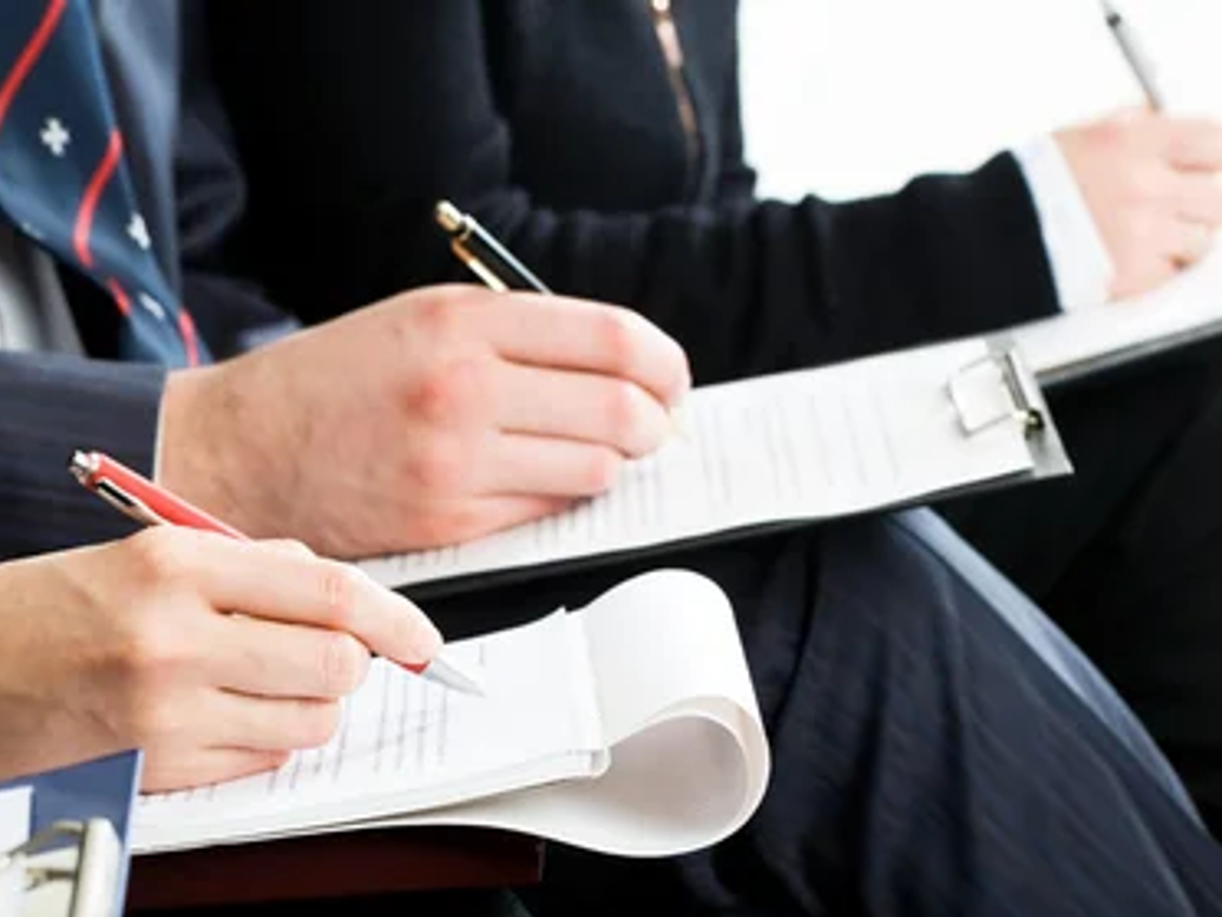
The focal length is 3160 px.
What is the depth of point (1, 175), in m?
1.20
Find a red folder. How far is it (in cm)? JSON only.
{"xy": [336, 866], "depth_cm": 90.4}
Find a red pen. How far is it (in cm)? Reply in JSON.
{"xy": [195, 517], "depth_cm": 97.7}
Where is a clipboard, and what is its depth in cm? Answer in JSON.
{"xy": [964, 409], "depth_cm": 107.3}
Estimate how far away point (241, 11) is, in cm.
131.8
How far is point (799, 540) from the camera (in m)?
1.06
